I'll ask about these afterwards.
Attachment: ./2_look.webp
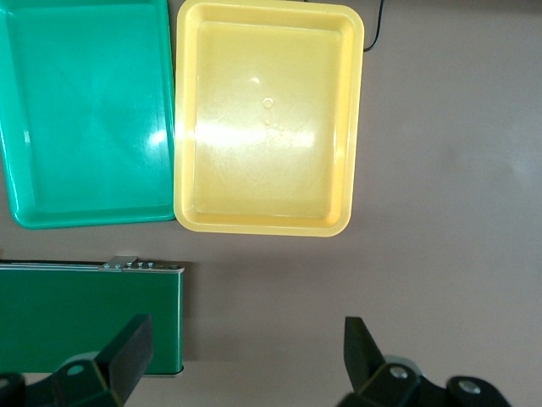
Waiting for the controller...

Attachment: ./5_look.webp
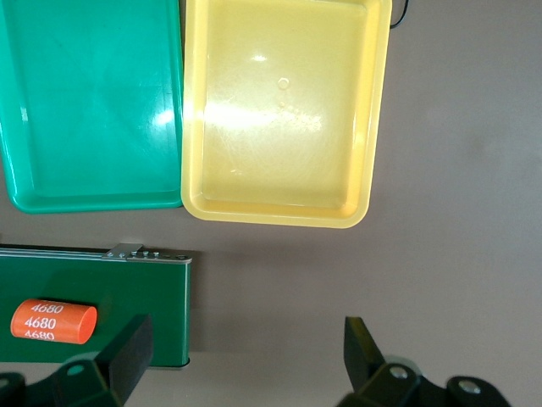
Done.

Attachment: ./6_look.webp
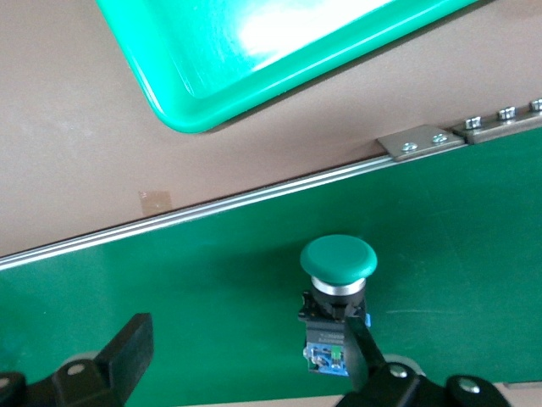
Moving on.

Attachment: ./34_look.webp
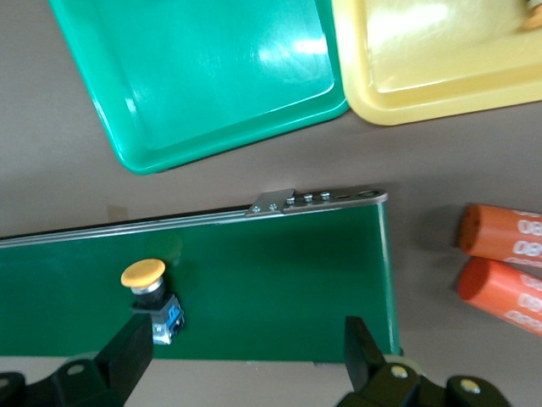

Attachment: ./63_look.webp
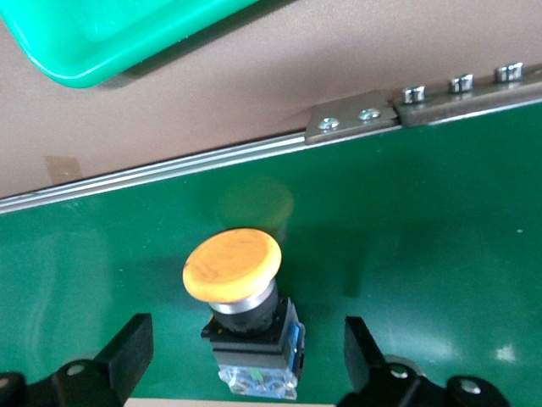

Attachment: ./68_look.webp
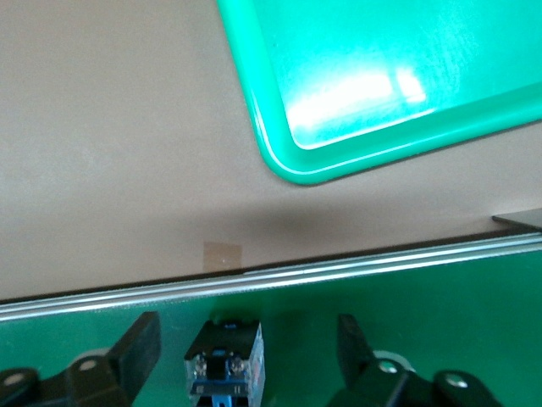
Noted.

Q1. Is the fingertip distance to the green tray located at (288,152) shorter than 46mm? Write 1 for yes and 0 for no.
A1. 0

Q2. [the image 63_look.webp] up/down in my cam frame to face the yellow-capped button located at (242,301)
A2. up

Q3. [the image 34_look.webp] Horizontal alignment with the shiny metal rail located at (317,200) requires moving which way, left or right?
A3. right

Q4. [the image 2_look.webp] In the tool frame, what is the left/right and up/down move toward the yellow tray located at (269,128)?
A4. right by 8mm / up by 136mm

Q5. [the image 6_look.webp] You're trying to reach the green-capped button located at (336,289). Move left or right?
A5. right

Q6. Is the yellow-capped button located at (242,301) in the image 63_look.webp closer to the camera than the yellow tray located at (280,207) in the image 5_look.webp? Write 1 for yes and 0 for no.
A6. 1

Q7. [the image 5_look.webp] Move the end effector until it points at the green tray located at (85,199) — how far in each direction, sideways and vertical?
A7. left by 256mm / up by 32mm

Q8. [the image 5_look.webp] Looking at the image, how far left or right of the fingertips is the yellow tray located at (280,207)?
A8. right by 24mm

